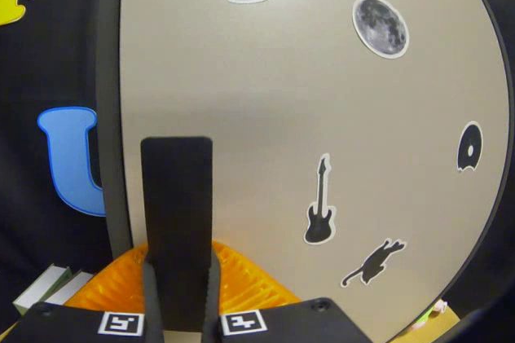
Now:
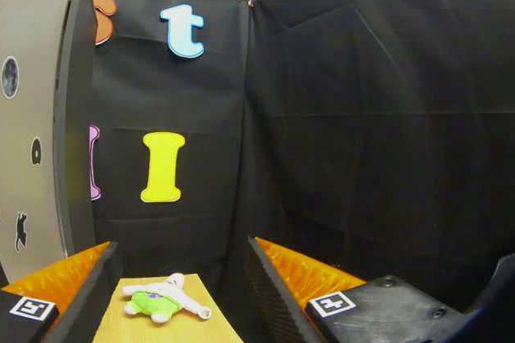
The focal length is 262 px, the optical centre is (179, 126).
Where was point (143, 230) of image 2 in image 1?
hidden
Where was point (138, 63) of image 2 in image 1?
hidden
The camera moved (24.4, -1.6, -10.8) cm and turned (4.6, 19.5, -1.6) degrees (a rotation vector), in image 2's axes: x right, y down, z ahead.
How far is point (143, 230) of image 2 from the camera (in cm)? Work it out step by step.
In image 1: hidden, so can't triangulate
Depth ≈ 47.0 cm
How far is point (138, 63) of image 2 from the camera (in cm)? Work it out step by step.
In image 1: hidden, so can't triangulate
Depth ≈ 47.6 cm
